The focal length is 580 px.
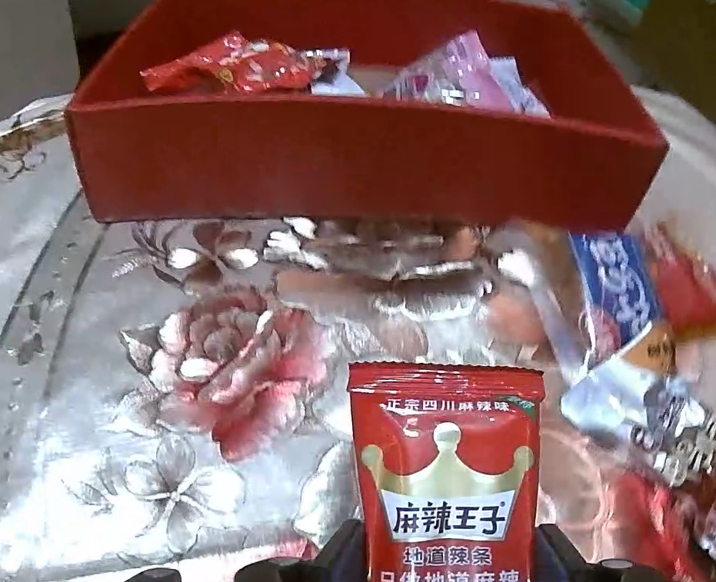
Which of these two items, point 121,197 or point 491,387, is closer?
point 491,387

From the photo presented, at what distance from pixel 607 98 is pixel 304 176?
0.181 meters

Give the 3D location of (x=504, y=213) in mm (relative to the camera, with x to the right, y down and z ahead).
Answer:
(72, -40, 280)

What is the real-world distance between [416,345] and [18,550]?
0.180 metres

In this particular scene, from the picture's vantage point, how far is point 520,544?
0.137 m

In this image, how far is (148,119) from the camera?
234 millimetres

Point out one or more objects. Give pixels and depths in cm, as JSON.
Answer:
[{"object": "floral plastic-covered round table", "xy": [60, 345], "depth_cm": 22.6}, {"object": "red box", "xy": [361, 156], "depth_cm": 25.5}, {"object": "red crown-printed snack packet", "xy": [445, 483], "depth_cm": 14.8}]

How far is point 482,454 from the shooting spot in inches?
5.92

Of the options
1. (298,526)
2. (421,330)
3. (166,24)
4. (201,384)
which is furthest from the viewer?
(166,24)

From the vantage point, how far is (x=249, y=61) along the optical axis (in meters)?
0.292

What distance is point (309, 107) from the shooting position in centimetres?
23.4

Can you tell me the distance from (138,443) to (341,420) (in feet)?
0.258

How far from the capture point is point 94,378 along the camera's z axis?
21.6 centimetres

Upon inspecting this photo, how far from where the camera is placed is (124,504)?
0.184 metres

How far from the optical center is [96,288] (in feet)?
0.810

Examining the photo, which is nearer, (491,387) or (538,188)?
(491,387)

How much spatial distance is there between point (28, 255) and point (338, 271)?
161 millimetres

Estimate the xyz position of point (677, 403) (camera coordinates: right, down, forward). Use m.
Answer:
(0.130, 0.042, 0.204)
